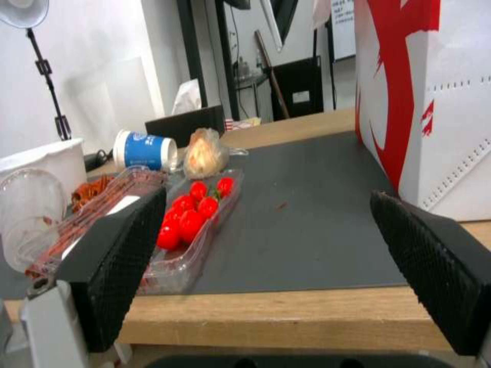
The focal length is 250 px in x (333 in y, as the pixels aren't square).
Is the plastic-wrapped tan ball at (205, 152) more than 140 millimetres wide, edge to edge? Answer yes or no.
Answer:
no
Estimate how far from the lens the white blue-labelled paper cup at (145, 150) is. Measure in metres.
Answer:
0.54 metres
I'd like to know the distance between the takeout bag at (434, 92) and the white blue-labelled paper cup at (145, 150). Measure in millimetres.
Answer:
508 millimetres
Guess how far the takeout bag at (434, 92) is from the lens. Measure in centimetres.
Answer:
20 centimetres
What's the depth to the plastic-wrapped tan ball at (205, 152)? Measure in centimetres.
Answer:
48 centimetres
